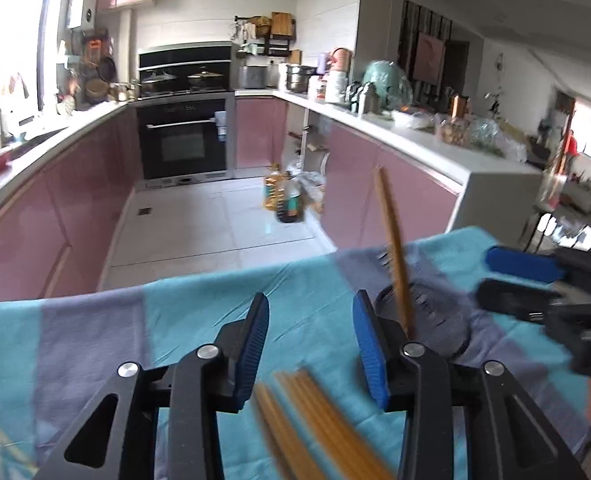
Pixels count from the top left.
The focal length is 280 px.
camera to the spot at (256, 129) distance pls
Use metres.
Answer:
2.23
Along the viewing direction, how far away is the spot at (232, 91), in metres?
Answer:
2.03
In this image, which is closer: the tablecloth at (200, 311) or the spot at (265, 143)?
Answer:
tablecloth at (200, 311)
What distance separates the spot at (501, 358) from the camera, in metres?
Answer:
0.25
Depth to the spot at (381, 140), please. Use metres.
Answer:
0.94
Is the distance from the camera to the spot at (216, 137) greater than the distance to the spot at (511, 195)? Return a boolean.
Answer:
True
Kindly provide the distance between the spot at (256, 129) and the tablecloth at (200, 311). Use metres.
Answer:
2.20
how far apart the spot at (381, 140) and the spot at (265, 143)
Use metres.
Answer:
1.58
